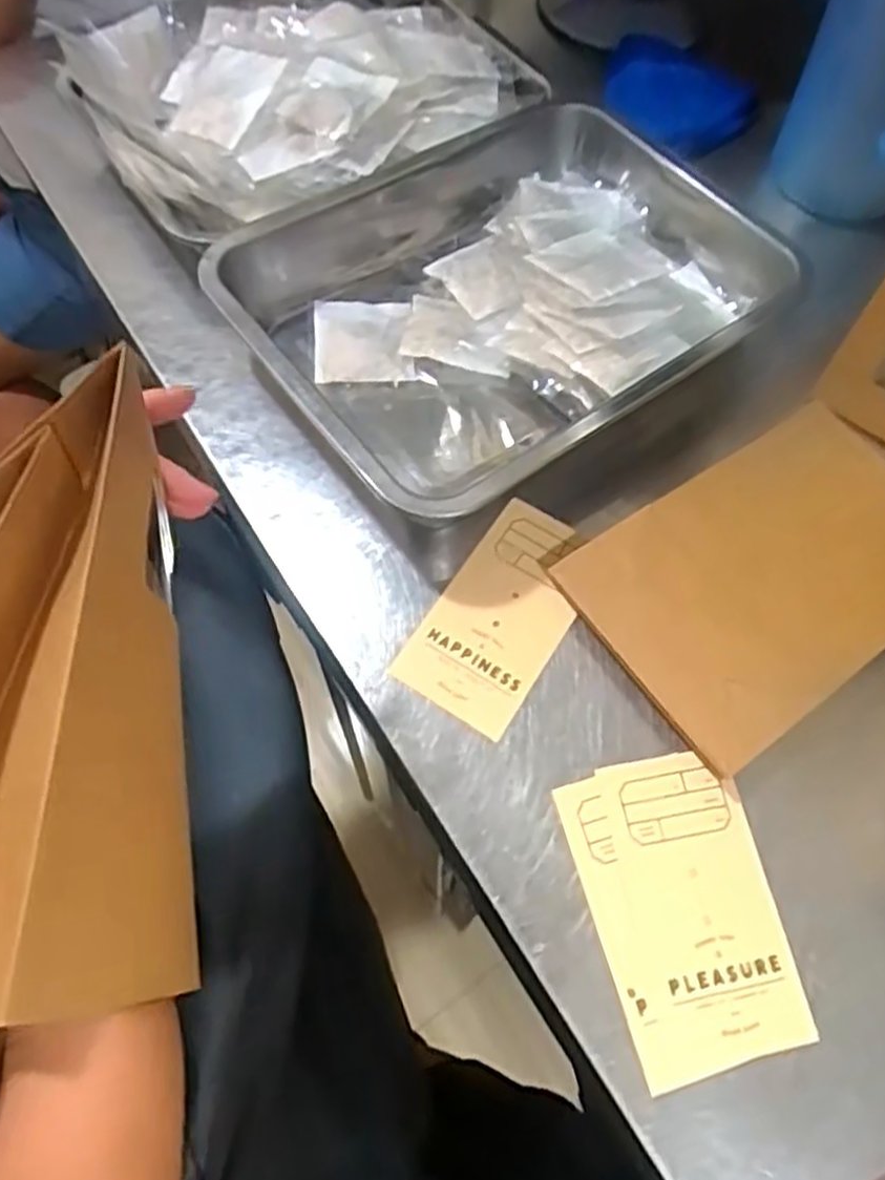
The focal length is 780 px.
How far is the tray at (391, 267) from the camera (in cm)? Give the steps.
Edges: (299, 411), (684, 167)
Physical size ~ 32.1 cm
Apparent size = sqrt((684 - 299)**2 + (411 - 167)**2) = 456 px
Depth = focal length * physical size / apparent size = 780 * 32.1 / 456 = 54.9 cm
